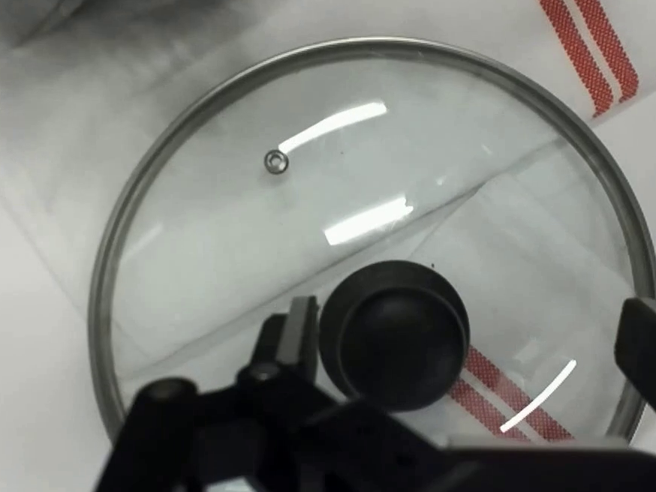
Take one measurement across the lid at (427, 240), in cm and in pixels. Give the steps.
Physical size ≈ 24.5 cm
Opposite edges: (106, 232), (650, 246)
Size in pixels = √((650 − 106)² + (246 − 232)²) = 544 px
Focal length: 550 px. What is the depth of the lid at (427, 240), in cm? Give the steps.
Depth = focal length × physical size / size in pixels = 550 × 24.5 / 544 = 24.8 cm
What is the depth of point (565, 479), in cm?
9.0
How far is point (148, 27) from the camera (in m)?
0.24
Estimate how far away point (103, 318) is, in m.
0.24
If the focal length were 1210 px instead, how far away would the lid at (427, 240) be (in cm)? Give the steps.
Depth = focal length × physical size / size in pixels = 1210 × 24.5 / 544 = 54.5 cm
